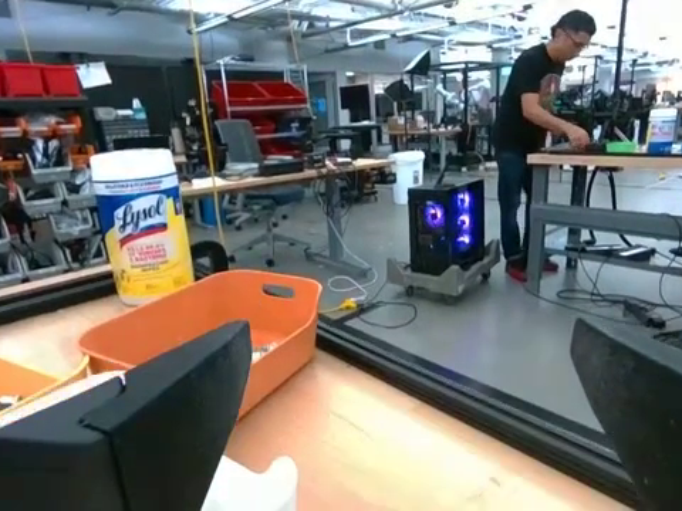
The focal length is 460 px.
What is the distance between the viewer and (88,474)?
57 millimetres

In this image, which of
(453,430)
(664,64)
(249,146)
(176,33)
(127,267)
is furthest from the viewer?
(176,33)

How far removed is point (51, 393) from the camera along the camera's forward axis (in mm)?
307

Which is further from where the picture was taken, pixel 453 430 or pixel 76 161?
pixel 76 161

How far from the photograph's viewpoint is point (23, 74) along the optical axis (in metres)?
2.214

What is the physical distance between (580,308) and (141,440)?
2518 millimetres

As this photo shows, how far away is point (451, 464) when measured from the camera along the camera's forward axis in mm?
327

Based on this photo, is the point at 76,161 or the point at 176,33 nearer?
the point at 76,161

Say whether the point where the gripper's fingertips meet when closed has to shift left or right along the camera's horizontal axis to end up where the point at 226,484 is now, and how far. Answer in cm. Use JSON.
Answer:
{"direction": "left", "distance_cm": 7.9}

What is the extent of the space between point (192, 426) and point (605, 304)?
2607 mm

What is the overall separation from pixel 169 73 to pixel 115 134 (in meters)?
0.792

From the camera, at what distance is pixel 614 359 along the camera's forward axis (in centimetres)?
8.7

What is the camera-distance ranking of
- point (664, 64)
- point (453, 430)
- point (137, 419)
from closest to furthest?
1. point (137, 419)
2. point (453, 430)
3. point (664, 64)

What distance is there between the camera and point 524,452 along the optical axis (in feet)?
1.093

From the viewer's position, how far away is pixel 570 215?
210.4 centimetres

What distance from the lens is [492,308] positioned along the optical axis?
235.5 centimetres

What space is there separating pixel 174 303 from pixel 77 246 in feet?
7.702

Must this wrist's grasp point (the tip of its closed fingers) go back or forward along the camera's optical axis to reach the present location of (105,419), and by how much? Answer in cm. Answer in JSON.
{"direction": "back", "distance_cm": 4.5}

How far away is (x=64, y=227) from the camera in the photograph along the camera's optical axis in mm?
2425

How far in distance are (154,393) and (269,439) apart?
0.323m

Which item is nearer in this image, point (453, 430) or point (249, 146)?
point (453, 430)

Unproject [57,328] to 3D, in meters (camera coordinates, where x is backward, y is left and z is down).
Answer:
(-0.599, 0.358, 0.093)

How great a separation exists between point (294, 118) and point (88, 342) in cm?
363.8

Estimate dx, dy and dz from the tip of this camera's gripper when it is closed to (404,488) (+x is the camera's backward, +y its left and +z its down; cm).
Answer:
(-20.2, -2.7, 14.1)

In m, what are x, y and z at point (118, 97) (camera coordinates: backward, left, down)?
(-3.785, 1.782, -1.273)

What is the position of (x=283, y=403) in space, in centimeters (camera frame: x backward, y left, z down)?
(-41.1, 5.0, 13.2)

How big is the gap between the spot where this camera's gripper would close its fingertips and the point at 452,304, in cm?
242.9
